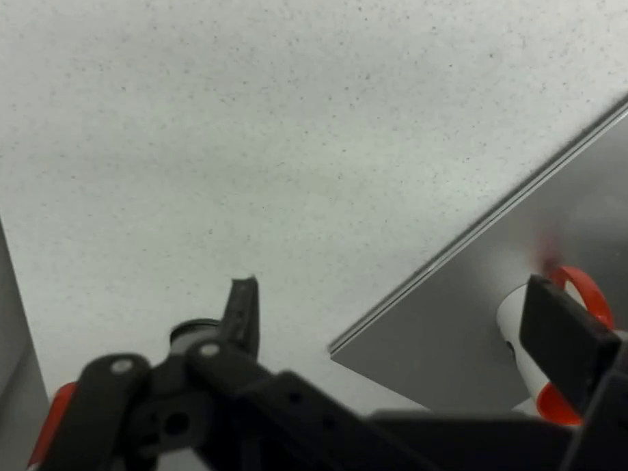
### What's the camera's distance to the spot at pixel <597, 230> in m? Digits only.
0.445

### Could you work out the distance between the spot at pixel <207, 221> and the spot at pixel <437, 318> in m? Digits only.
0.244

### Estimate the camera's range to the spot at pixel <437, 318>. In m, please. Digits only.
0.501

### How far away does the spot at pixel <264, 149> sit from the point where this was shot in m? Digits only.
0.397

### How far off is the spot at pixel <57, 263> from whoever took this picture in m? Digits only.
0.454

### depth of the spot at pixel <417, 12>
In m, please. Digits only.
0.343

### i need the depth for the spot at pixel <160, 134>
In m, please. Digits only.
0.384

